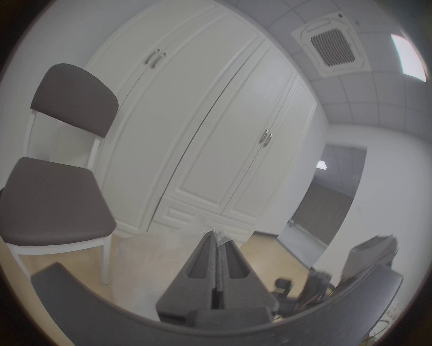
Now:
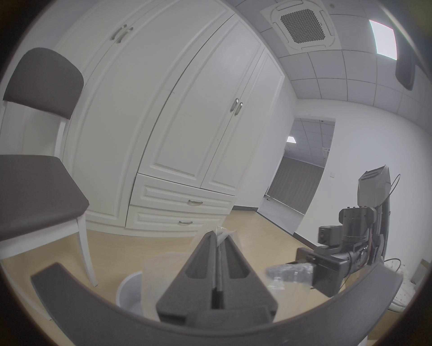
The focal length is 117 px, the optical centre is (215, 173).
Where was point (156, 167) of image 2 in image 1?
[181, 192]
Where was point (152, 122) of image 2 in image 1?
[182, 150]
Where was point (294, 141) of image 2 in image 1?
[324, 167]
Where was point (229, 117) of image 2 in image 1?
[258, 148]
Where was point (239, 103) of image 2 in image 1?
[269, 134]
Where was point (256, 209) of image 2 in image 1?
[277, 236]
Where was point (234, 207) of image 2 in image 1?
[254, 232]
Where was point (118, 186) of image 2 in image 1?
[144, 203]
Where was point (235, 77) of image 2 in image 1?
[267, 107]
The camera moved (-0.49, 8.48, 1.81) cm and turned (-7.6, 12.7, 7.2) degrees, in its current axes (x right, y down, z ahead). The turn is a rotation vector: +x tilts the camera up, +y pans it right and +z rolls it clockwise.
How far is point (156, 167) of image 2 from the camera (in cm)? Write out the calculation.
In image 1: (181, 192)
Lens distortion: too large to triangulate
Depth ≈ 57.3 cm
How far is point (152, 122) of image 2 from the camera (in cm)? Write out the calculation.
In image 1: (182, 150)
Lens distortion: too large to triangulate
Depth ≈ 48.8 cm
